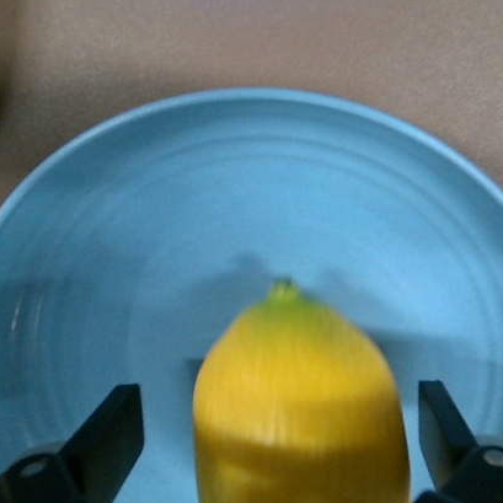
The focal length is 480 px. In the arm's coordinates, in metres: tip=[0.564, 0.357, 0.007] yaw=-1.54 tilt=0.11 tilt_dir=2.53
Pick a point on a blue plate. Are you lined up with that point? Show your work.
Blue plate: at (285, 190)
Spot straight below the gripper: (283, 379)
Offset right in the picture ≈ 0.004 m
Offset up in the picture ≈ 0.070 m
Picture right, in the arm's axes = (cos(yaw), sin(yaw)) = (cos(-1.54), sin(-1.54)) = (0.031, -1.000)
Picture up, in the arm's axes = (-sin(yaw), cos(yaw)) = (1.000, 0.031)
Move = offset right × picture right + offset up × picture up = 0.004 × (0.031, -1.000) + 0.070 × (1.000, 0.031) = (0.070, -0.002) m
Goal = tip + move = (0.564, 0.357) + (0.070, -0.002) = (0.634, 0.355) m
Distance to move = √(0.070² + (-0.002)²) = 0.070 m
Lined up (within 0.02 m)? 0.070 ≥ 0.02, so no
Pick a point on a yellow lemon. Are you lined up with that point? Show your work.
Yellow lemon: at (295, 399)
Spot straight below the gripper: (283, 379)
Offset right in the picture ≈ 0.010 m
Offset up in the picture ≈ 0.024 m, after correcting for the viewing angle (in raw pixels, the point is below the landing spot)
Picture right, in the arm's axes = (cos(yaw), sin(yaw)) = (cos(-1.54), sin(-1.54)) = (0.031, -1.000)
Picture up, in the arm's axes = (-sin(yaw), cos(yaw)) = (1.000, 0.031)
Move = offset right × picture right + offset up × picture up = 0.010 × (0.031, -1.000) + 0.024 × (1.000, 0.031) = (0.024, -0.009) m
Goal = tip + move = (0.564, 0.357) + (0.024, -0.009) = (0.588, 0.348) m
Distance to move = √(0.024² + (-0.009)²) = 0.026 m
Lined up (within 0.02 m)? 0.026 ≥ 0.02, so no
